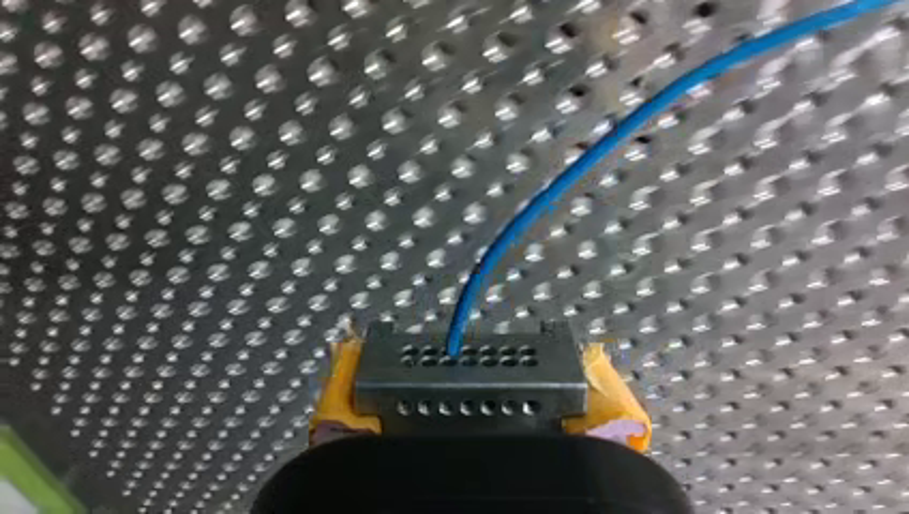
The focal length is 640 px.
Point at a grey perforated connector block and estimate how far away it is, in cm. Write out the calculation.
Location: (509, 388)
Edge pixels: (356, 379), (583, 377)
Apparent size = √((583 - 356)² + (379 - 377)²) = 227 px
Physical size ≈ 4.0 cm
Distance from the camera = focal length · physical size / apparent size = 640 · 4.0 / 227 = 11.3 cm
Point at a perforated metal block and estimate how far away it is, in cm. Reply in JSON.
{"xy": [275, 155], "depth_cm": 24.0}
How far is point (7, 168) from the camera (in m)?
0.27
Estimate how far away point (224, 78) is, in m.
0.22
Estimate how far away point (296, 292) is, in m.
0.28
